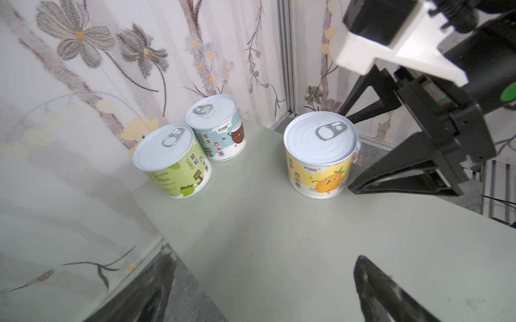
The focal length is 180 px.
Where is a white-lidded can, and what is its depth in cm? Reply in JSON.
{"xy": [321, 141], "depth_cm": 18.5}
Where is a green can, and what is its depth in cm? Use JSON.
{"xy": [169, 157], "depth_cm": 21.1}
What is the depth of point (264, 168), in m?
0.254
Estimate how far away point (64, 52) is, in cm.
32.3
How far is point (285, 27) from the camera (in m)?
0.703
